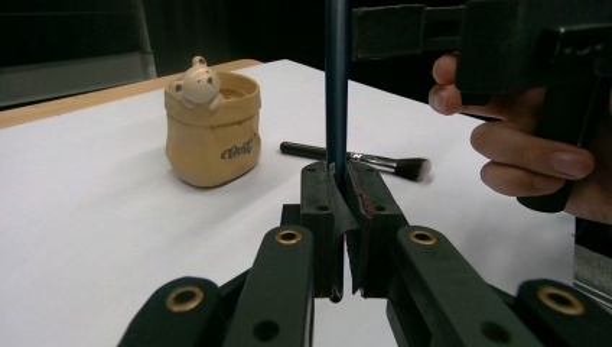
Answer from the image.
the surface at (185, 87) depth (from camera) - 214 mm
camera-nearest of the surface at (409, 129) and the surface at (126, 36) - the surface at (409, 129)
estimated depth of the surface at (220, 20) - 1576 mm
